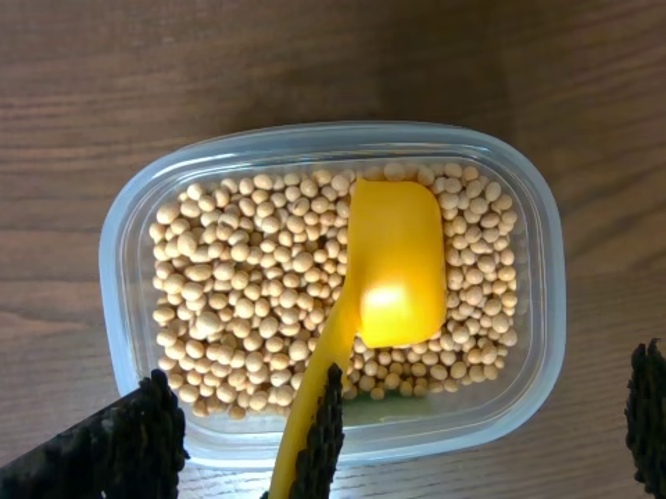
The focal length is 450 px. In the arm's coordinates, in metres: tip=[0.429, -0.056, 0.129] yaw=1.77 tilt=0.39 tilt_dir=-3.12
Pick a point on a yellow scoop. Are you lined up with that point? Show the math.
Yellow scoop: pixel (390, 304)
Where the gripper would land: (378, 339)
Gap right in the image ≈ 0.004 m
Gap up in the image ≈ 0.014 m
Image right, in the arm's axes = (cos(yaw), sin(yaw)) = (cos(1.77), sin(1.77)) = (-0.198, 0.980)
Image up, in the arm's axes = (-sin(yaw), cos(yaw)) = (-0.980, -0.198)
Move = gap right × image right + gap up × image up = 0.004 × (-0.198, 0.980) + 0.014 × (-0.980, -0.198) = (-0.015, 0.001) m
Target = tip + move = (0.429, -0.056) + (-0.015, 0.001) = (0.414, -0.055) m
Length of the move = √((-0.015)² + 0.001²) = 0.015 m
Lined up (within 0.02 m)? 0.015 < 0.02, so yes
